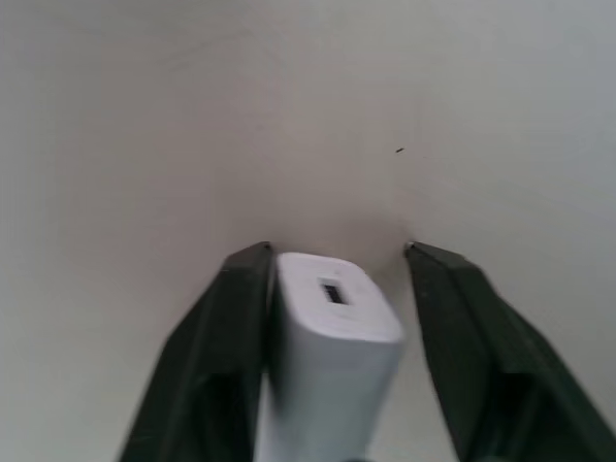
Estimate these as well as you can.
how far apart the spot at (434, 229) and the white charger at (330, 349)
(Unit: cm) Approx. 4.8 centimetres
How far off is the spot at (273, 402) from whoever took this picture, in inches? Approx. 3.5 inches
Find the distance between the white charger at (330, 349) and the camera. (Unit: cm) Approx. 7.6 centimetres
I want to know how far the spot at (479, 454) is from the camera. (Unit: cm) Approx. 7.5 centimetres
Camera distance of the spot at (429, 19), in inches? Approx. 3.6 inches
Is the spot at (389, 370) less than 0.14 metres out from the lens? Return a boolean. True
